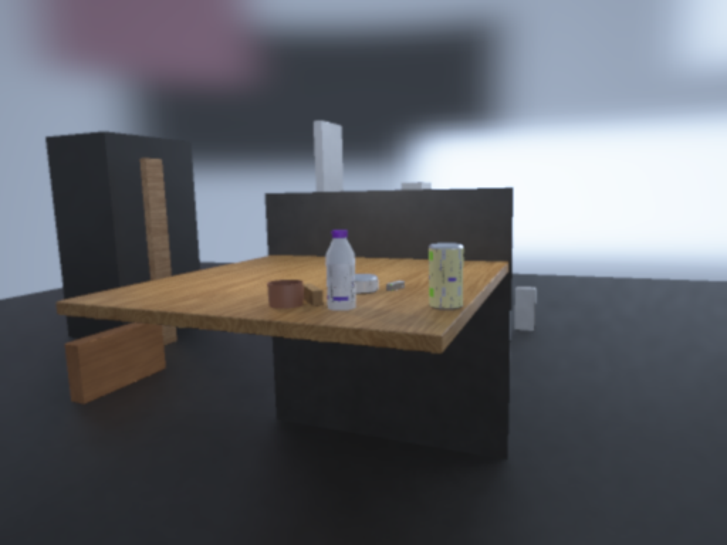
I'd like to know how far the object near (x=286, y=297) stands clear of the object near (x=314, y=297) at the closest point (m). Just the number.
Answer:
0.01
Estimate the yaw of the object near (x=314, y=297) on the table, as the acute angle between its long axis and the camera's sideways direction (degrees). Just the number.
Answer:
69
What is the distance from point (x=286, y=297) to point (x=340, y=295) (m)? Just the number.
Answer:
0.11
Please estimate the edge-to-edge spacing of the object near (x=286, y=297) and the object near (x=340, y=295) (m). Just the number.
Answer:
0.06
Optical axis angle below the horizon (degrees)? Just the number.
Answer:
9
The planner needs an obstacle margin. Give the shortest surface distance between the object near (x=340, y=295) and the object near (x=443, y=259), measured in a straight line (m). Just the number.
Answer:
0.14
